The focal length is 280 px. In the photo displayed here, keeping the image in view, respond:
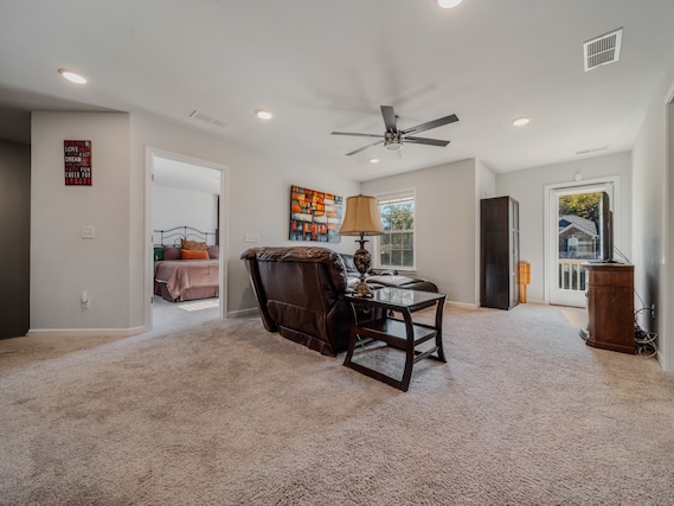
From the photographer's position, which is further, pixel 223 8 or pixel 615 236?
pixel 615 236

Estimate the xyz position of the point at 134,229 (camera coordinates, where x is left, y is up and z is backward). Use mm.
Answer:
(2210, 255, -3086)

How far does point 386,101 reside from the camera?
8.98 feet

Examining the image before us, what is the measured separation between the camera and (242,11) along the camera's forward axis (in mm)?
1733

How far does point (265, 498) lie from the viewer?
998 millimetres

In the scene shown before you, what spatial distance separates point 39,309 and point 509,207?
5980 mm

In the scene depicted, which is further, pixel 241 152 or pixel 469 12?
pixel 241 152

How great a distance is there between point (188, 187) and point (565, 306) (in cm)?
820

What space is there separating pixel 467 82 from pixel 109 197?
3.75 m

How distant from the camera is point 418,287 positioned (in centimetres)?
433

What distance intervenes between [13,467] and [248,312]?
2773 millimetres

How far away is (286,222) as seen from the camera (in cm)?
450

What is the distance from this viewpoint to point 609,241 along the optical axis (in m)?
2.70

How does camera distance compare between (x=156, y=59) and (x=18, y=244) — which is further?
(x=18, y=244)

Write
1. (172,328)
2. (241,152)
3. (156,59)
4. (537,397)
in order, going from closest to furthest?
(537,397) → (156,59) → (172,328) → (241,152)

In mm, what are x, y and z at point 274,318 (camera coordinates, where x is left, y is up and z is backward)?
(667, -704, -2988)

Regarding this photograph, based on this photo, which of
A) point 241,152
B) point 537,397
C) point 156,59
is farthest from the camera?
point 241,152

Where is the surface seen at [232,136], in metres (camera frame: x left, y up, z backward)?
(1.36, 1.52, -3.67)

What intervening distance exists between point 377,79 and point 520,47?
107 centimetres

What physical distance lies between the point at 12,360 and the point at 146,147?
2268 mm

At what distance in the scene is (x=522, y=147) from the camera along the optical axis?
3.88 m

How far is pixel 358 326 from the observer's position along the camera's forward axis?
2.12 m

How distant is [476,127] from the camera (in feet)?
10.7
